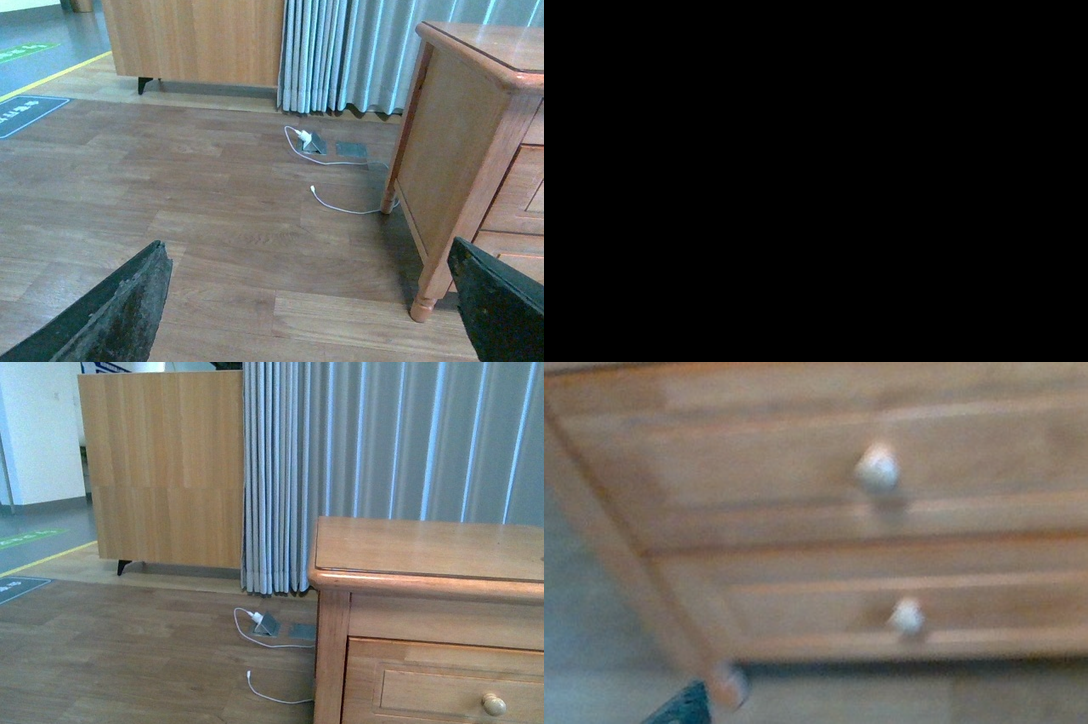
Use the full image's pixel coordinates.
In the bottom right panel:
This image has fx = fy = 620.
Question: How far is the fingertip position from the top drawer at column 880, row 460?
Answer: ~26.3 centimetres

